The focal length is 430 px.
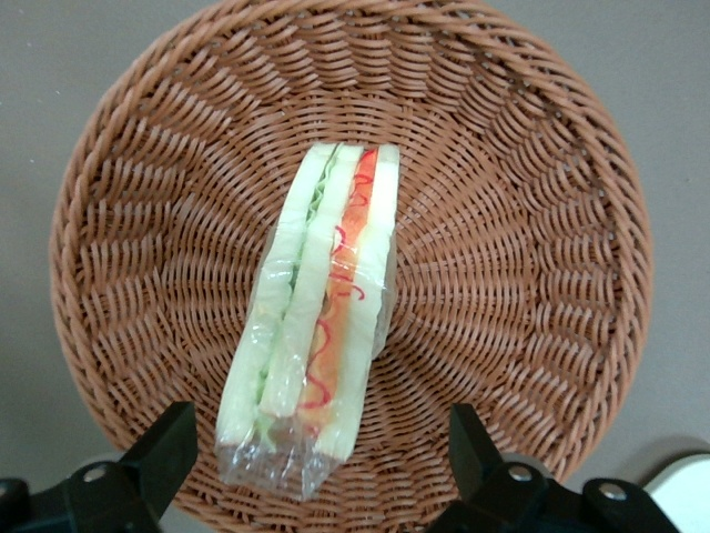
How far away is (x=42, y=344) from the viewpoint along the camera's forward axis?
27.8 cm

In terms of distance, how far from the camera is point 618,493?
0.09 m

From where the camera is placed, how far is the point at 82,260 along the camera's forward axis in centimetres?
21.7

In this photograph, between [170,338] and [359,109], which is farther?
[170,338]

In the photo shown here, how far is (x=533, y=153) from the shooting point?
215mm

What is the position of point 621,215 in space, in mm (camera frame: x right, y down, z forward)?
(118, -25, 192)

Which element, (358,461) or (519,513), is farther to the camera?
(358,461)

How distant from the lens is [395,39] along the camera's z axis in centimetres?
20.0

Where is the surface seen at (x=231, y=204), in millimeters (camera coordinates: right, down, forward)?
(-73, -39, 246)

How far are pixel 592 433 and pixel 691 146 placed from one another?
0.559ft

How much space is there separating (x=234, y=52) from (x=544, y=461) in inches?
9.98

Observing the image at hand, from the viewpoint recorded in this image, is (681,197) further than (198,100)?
Yes

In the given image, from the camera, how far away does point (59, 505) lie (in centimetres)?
9.8

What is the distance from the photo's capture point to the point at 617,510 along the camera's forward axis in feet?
0.30

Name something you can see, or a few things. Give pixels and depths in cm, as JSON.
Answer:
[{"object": "sandwich", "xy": [320, 344], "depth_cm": 15.6}, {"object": "basket", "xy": [533, 200], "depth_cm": 23.3}]

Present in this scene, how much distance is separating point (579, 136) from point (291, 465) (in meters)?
0.18

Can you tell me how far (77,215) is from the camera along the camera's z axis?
208 mm

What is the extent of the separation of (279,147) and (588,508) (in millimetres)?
212
